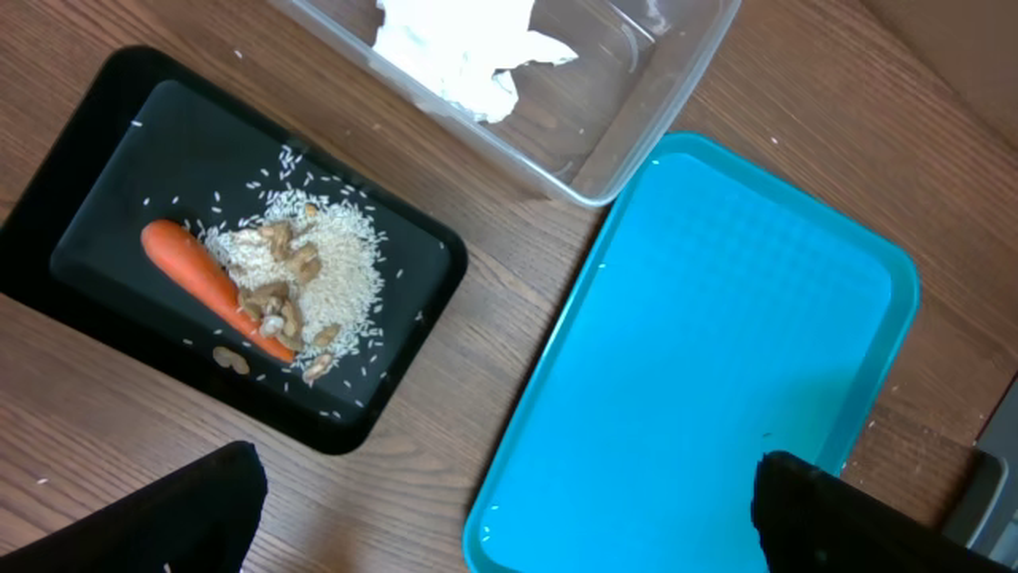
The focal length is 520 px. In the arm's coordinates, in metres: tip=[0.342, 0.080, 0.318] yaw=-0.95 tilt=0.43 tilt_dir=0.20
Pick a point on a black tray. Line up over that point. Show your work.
Black tray: pixel (161, 142)
Spot straight below the gripper: (435, 304)
Error right in the image ≈ -0.197 m
Error up in the image ≈ 0.118 m
Image right, in the arm's axes = (cos(yaw), sin(yaw)) = (cos(-0.95), sin(-0.95)) = (0.582, -0.813)
Image up, in the arm's axes = (-sin(yaw), cos(yaw)) = (0.813, 0.582)
Move = error right × image right + error up × image up = -0.197 × (0.582, -0.813) + 0.118 × (0.813, 0.582) = (-0.019, 0.229) m
New position = tip + move = (0.342, 0.080) + (-0.019, 0.229) = (0.323, 0.309) m
Length of the move = √((-0.019)² + 0.229²) = 0.230 m
Lined up to begin with (within 0.02 m)? 0.230 ≥ 0.02, so no
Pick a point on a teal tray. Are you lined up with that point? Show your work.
Teal tray: pixel (743, 303)
Spot straight below the gripper: (435, 304)
Error right in the image ≈ 0.270 m
Error up in the image ≈ 0.001 m
Image right, in the arm's axes = (cos(yaw), sin(yaw)) = (cos(-0.95), sin(-0.95)) = (0.582, -0.813)
Image up, in the arm's axes = (-sin(yaw), cos(yaw)) = (0.813, 0.582)
Move = error right × image right + error up × image up = 0.270 × (0.582, -0.813) + 0.001 × (0.813, 0.582) = (0.158, -0.219) m
New position = tip + move = (0.342, 0.080) + (0.158, -0.219) = (0.500, -0.139) m
Length of the move = √(0.158² + (-0.219)²) = 0.270 m
Lined up (within 0.02 m)? 0.270 ≥ 0.02, so no
